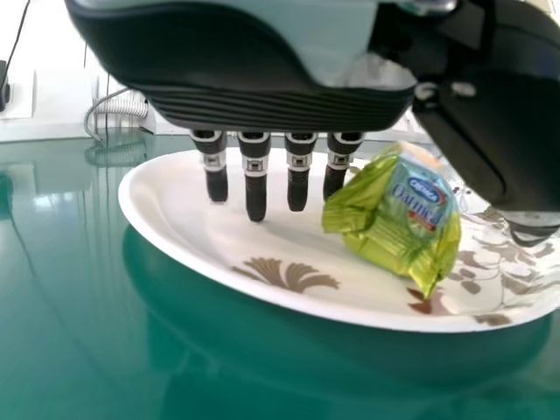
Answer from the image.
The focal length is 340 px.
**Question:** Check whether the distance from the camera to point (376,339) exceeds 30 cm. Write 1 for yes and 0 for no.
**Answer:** 0

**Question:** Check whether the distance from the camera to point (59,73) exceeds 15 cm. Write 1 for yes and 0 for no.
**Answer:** 1

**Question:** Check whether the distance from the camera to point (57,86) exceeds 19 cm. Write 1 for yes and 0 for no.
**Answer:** 1

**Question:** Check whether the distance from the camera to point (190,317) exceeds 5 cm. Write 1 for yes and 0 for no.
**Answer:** 1

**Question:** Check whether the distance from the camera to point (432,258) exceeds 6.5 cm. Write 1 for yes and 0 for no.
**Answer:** 1

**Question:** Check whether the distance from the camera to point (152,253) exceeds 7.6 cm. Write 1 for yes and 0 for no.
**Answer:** 1

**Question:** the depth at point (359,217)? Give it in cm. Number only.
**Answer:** 14.5

